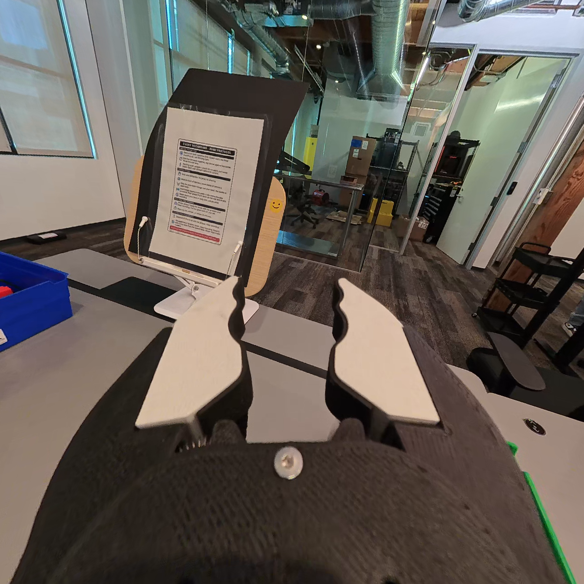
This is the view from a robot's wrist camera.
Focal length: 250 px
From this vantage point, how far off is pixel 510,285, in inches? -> ~79.0 inches
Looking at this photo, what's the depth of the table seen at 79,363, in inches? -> ~17.2 inches
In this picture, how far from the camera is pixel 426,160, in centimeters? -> ~382.5 centimeters
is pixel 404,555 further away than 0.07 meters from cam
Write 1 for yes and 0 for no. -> 0
